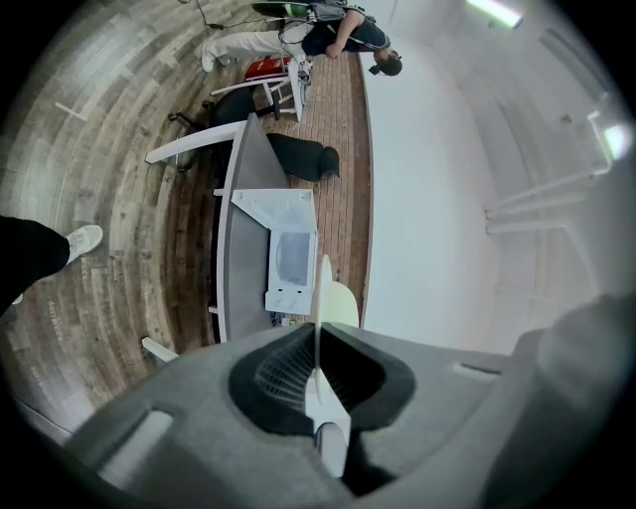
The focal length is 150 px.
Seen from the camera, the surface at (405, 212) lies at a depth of 110 cm.
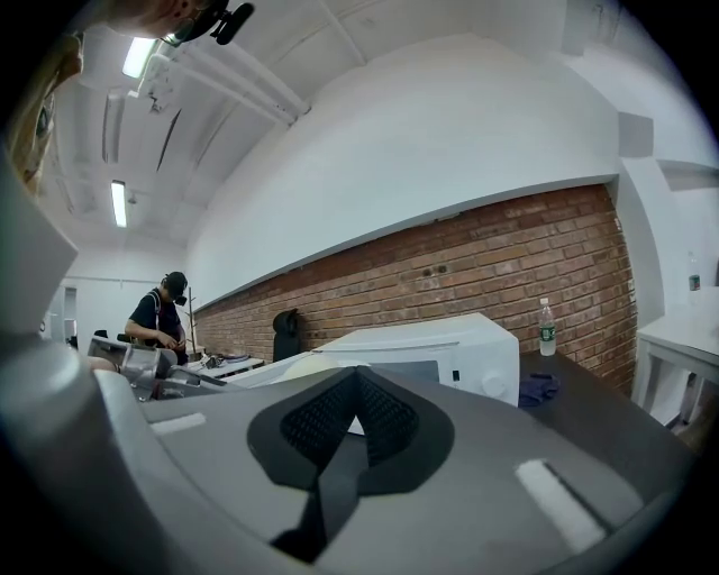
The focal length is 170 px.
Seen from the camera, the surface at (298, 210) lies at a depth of 100 cm.
